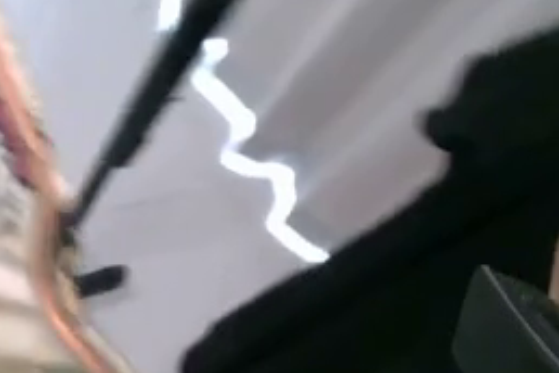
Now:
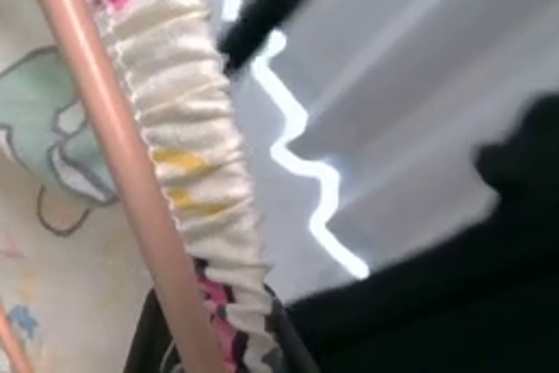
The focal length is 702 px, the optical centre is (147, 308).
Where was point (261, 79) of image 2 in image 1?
[202, 89]
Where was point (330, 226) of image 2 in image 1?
[289, 222]
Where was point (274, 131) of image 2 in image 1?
[220, 138]
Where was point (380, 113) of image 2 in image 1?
[326, 103]
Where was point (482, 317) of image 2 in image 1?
[450, 268]
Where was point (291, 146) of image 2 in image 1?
[242, 150]
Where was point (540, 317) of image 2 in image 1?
[505, 258]
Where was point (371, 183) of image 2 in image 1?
[324, 173]
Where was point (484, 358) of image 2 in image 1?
[458, 306]
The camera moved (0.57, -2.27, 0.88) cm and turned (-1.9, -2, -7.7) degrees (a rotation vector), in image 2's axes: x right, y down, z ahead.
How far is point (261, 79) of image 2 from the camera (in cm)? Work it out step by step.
In image 1: (202, 89)
Lens distortion: small
Corrected for the turn = (202, 89) rotated by (1.9, 2, 7.7) degrees = (258, 73)
Disparity in y = 73 - 79 = -6 px, too small to triangulate
Estimated depth ≈ 161.1 cm
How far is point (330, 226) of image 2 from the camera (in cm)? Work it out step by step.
In image 1: (289, 222)
Lens distortion: small
Corrected for the turn = (289, 222) rotated by (1.9, 2, 7.7) degrees = (327, 219)
Disparity in y = 219 - 226 = -7 px, too small to triangulate
Estimated depth ≈ 153.7 cm
